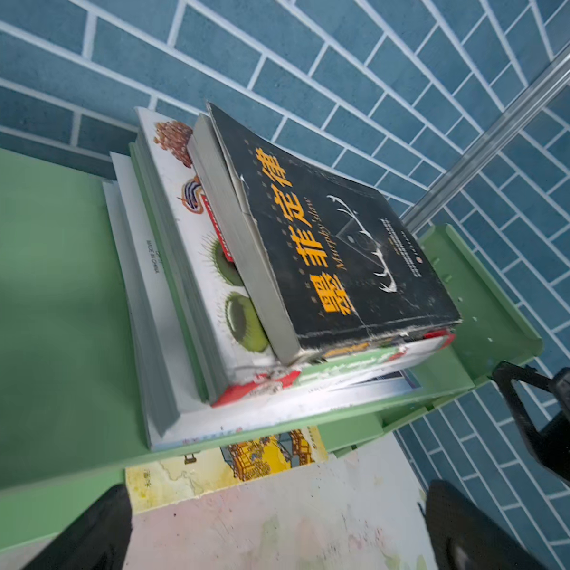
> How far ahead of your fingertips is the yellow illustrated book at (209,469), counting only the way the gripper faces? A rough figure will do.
Still 15 cm.
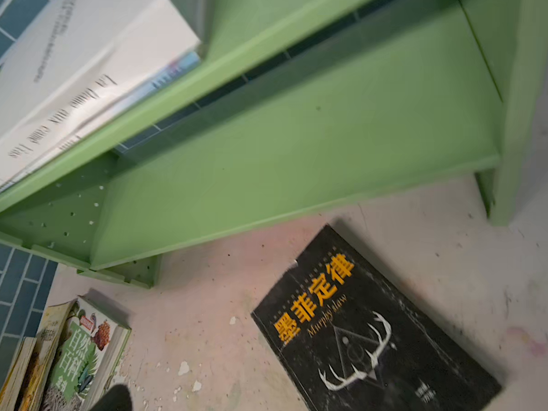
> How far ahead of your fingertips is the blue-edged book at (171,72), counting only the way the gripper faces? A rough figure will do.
Still 13 cm.
